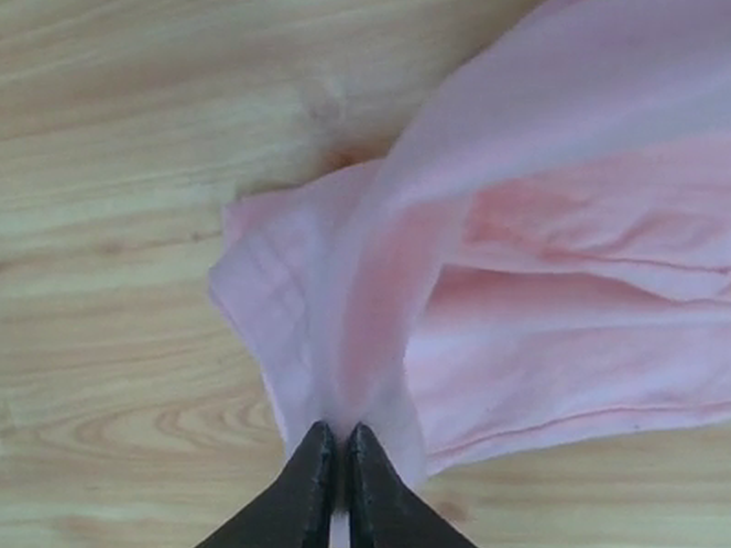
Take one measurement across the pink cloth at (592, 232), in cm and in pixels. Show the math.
Physical size ≈ 15.9 cm
Opposite edges: (546, 3), (632, 429)
Size in pixels = √((632 − 546)² + (429 − 3)²) = 435 px
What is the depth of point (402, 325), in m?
0.196
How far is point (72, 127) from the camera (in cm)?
26.8
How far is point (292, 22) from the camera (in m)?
0.239
